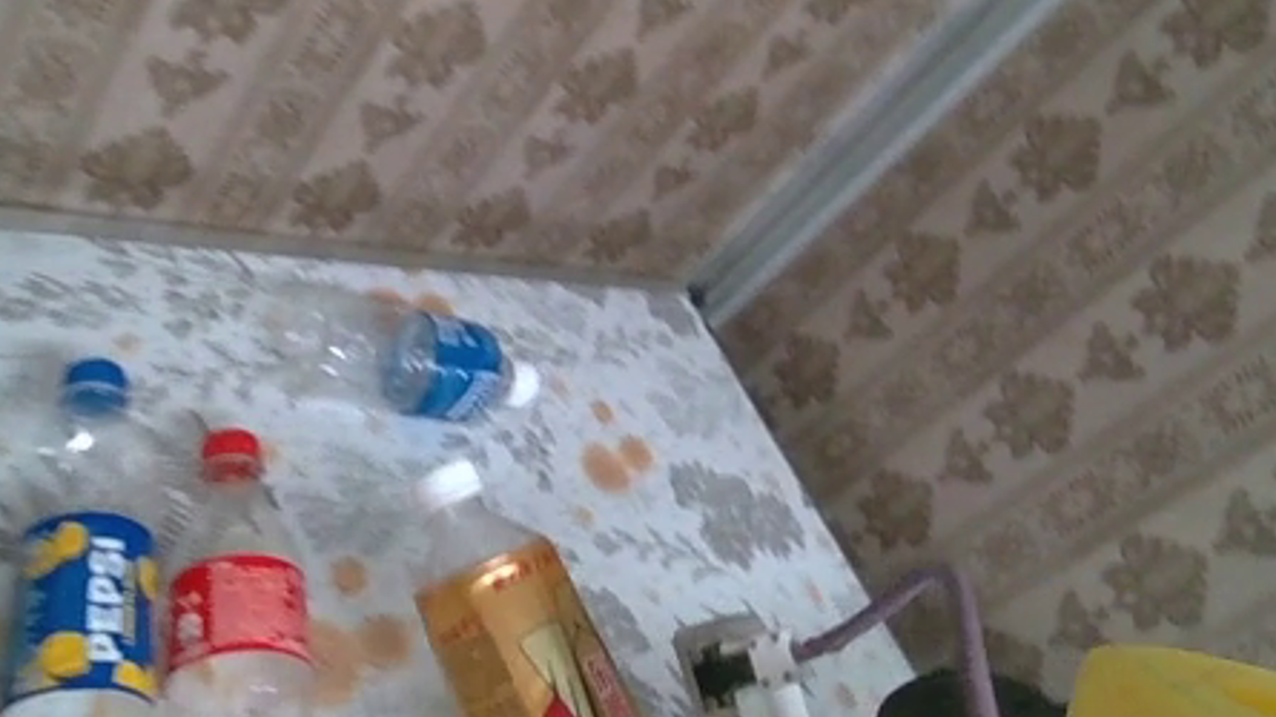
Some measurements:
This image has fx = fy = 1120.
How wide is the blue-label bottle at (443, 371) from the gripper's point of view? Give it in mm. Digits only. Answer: 81
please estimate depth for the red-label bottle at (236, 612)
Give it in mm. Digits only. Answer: 464
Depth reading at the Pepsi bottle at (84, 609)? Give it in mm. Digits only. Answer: 429
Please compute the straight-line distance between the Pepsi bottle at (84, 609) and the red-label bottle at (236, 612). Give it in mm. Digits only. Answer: 62
